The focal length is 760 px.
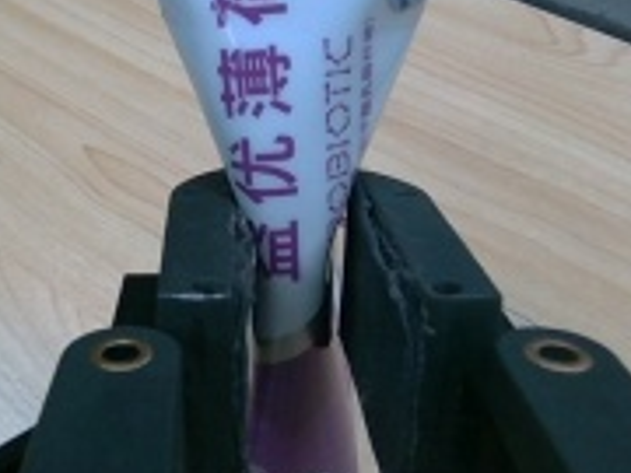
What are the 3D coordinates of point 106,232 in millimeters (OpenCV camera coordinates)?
(-74, -1, 265)

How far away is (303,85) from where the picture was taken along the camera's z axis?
0.267ft

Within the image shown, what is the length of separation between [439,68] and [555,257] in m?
0.099

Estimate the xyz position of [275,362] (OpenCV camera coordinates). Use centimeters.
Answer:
(-0.5, 1.5, 9.5)

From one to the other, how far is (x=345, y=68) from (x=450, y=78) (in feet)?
0.830

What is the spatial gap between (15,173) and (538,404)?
25.0 cm

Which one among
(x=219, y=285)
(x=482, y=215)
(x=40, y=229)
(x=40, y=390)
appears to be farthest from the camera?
(x=482, y=215)

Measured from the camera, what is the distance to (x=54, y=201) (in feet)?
0.885

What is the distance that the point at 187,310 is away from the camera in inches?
2.94

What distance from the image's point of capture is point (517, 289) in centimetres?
26.8

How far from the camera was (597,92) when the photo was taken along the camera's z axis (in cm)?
32.5

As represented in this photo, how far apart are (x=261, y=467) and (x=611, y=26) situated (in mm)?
1303

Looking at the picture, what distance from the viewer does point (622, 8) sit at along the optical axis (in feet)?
4.206

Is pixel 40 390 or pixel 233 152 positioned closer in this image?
pixel 233 152

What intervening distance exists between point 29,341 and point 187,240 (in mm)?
178

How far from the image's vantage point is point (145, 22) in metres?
0.333

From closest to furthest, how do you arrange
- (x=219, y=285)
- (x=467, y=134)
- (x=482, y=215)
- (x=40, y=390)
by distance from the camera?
(x=219, y=285)
(x=40, y=390)
(x=482, y=215)
(x=467, y=134)

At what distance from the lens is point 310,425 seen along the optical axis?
0.098 meters

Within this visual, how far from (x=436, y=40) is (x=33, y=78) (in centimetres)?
17.6

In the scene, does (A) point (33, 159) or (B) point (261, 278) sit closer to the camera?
(B) point (261, 278)

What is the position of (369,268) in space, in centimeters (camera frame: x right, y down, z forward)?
(0.6, 0.3, 8.9)

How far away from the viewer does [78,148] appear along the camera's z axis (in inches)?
11.23
